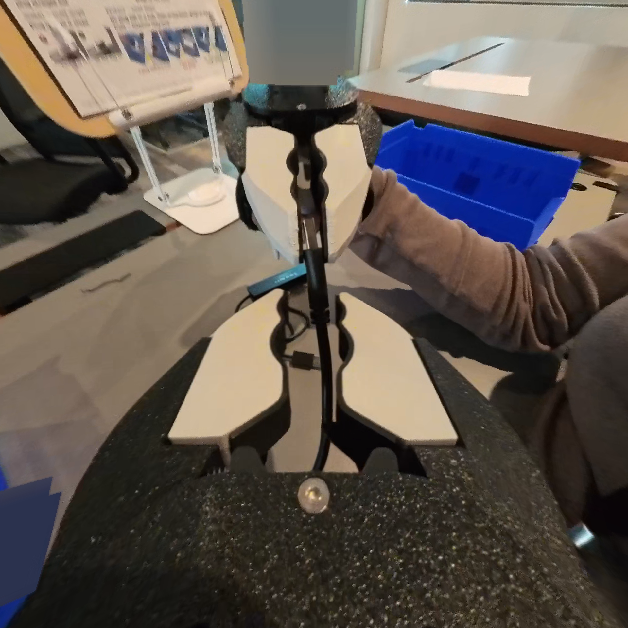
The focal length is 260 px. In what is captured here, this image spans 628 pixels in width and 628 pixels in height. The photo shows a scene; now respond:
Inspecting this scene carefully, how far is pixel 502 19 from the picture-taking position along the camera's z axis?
2666mm

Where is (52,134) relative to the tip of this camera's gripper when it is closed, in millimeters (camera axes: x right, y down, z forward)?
(-1185, -801, 1051)

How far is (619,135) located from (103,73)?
0.907 meters

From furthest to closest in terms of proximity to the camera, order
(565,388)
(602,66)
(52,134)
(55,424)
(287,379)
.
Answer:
(52,134), (602,66), (55,424), (565,388), (287,379)

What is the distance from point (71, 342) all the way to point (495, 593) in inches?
17.22

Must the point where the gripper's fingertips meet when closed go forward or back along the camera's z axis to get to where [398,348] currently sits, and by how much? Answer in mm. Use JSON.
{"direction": "back", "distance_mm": 54}

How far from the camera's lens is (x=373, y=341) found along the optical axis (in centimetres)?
9.1

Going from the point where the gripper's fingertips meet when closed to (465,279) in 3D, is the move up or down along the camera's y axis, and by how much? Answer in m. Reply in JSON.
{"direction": "up", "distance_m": 0.025}

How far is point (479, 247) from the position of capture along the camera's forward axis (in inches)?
10.28

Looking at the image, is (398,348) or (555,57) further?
(555,57)

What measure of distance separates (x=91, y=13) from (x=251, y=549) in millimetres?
539

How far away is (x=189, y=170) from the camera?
2.171 meters

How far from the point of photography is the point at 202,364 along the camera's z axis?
82 millimetres

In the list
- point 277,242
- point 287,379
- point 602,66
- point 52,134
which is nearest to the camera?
point 287,379

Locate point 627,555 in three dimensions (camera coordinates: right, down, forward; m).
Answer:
(0.173, 0.133, 0.145)

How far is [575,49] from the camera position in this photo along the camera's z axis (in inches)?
43.71

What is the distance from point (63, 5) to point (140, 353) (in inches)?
15.68

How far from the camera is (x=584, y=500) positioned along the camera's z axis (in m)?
0.182

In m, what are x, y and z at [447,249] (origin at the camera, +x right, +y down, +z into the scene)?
(0.131, -0.063, 0.258)

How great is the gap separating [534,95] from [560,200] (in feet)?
1.840

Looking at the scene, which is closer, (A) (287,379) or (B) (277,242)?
(A) (287,379)

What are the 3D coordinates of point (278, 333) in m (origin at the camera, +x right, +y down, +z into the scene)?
(-0.013, 0.007, 0.097)

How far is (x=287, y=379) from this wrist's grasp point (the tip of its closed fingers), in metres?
0.072

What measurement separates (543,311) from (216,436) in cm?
31.6

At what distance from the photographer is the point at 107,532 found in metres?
0.047

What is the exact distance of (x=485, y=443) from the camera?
2.40 inches

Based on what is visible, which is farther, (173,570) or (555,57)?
(555,57)
